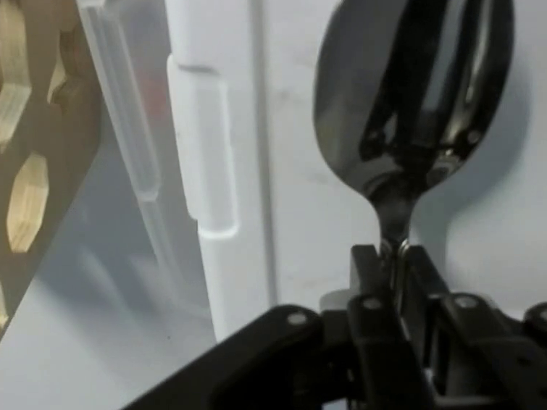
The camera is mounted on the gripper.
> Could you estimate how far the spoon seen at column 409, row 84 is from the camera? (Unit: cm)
~14.3 cm
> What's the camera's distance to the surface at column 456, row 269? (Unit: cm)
~20.7 cm
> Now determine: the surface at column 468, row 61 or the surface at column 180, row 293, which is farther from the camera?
The surface at column 180, row 293
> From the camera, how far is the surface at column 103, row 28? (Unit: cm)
~15.3 cm
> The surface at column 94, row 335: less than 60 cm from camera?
Yes
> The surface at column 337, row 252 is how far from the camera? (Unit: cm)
~19.9 cm
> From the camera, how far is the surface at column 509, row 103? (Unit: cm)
~16.7 cm
